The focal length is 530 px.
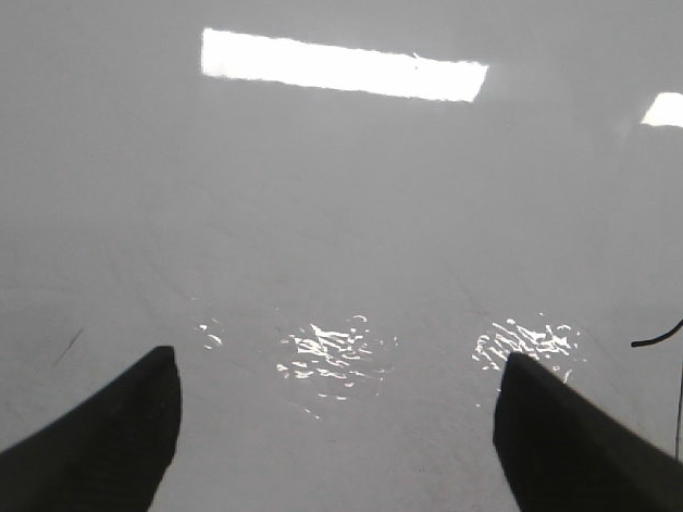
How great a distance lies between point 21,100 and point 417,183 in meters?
0.184

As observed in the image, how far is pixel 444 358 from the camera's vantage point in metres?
0.276

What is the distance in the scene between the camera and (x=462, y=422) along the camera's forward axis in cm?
27.7

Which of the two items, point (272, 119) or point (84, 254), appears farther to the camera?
point (272, 119)

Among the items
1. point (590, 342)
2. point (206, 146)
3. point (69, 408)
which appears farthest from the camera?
point (590, 342)

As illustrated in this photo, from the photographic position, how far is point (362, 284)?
266 millimetres

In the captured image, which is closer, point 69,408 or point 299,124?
point 69,408

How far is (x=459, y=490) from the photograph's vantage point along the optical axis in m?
0.275

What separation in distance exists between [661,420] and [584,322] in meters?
0.074

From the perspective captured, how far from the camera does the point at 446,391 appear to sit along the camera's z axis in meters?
0.275

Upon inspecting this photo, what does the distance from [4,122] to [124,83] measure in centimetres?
5.1

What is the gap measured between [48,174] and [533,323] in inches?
9.67

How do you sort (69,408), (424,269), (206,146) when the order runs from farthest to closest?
1. (424,269)
2. (206,146)
3. (69,408)

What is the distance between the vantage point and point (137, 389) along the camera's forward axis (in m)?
0.092

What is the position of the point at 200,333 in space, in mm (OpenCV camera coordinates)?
(-63, 35, 243)

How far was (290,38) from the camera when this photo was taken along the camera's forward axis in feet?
0.861

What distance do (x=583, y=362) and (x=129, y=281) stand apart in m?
0.237

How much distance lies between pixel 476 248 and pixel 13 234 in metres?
0.215

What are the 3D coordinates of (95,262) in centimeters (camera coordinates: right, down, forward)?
(-10.5, 0.3, 23.1)

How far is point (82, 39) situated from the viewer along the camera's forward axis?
235 millimetres

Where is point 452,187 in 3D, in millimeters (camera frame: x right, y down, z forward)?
(59, -36, 282)

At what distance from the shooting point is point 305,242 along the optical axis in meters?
0.259

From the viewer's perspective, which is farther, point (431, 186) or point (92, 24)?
point (431, 186)
